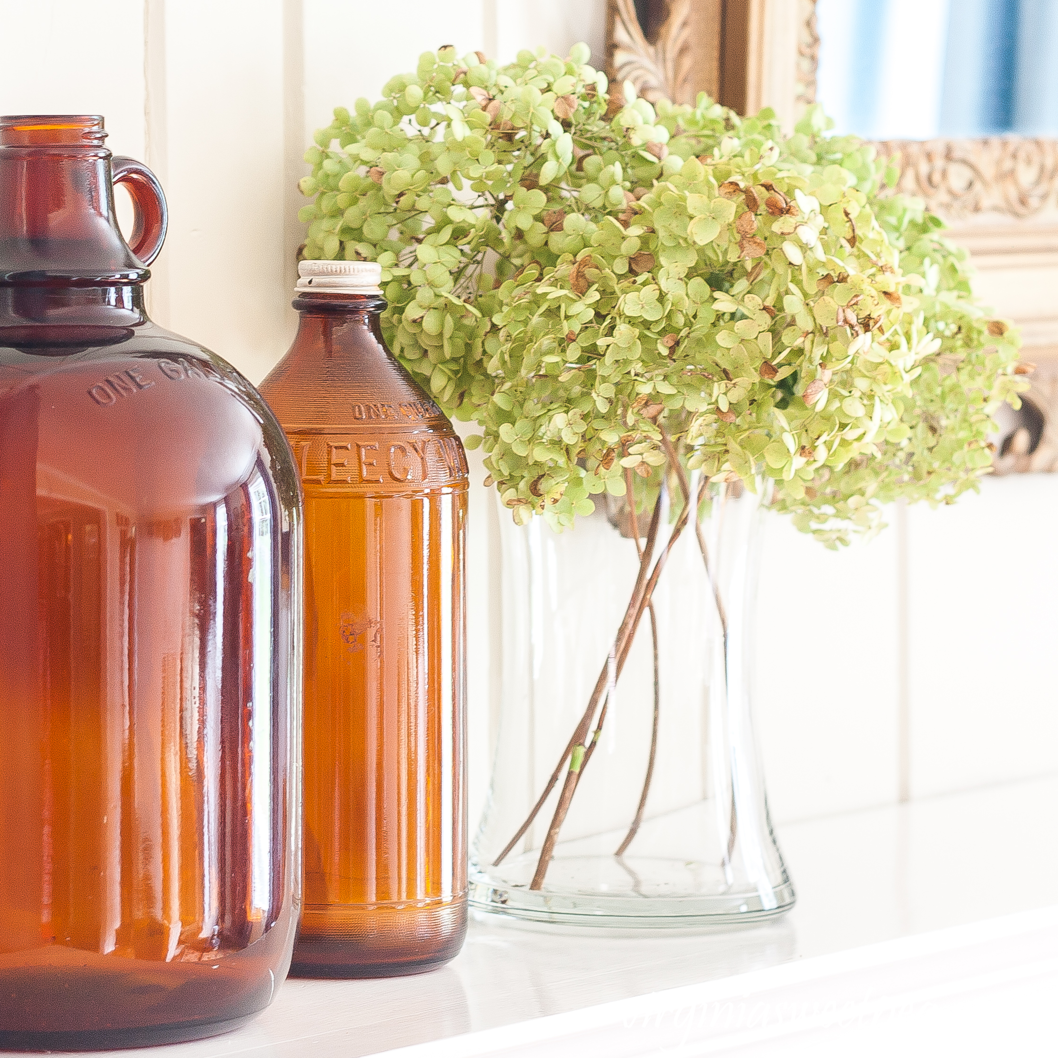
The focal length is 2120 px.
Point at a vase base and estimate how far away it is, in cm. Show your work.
Location: (625, 894)
Edge pixels: (470, 888), (794, 900)
Size in pixels = sqrt((794 - 470)**2 + (900 - 888)**2) = 324 px
True size ~ 12.2 cm
Distance from the camera = focal length * true size / size in pixels = 2120 * 12.2 / 324 = 79.8 cm
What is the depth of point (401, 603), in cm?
73.1
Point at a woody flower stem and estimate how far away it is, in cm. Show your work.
Location: (595, 695)
Edge pixels: (529, 886), (684, 505)
Size in pixels = sqrt((684 - 529)**2 + (886 - 505)**2) = 411 px
True size ~ 15.5 cm
Distance from the camera = focal length * true size / size in pixels = 2120 * 15.5 / 411 = 80.0 cm
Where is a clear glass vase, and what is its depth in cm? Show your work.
Location: (638, 723)
Edge pixels: (622, 926), (664, 491)
Size in pixels = sqrt((664 - 622)**2 + (926 - 491)**2) = 437 px
True size ~ 16.7 cm
Distance from the camera = focal length * true size / size in pixels = 2120 * 16.7 / 437 = 81.0 cm
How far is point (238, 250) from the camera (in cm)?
80.9
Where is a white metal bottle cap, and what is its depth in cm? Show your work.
Location: (339, 277)
Edge pixels: (297, 273), (381, 278)
Size in pixels = sqrt((381 - 297)**2 + (278 - 273)**2) = 84 px
True size ~ 2.9 cm
Distance from the camera = focal length * true size / size in pixels = 2120 * 2.9 / 84 = 73.2 cm
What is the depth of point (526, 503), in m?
0.746
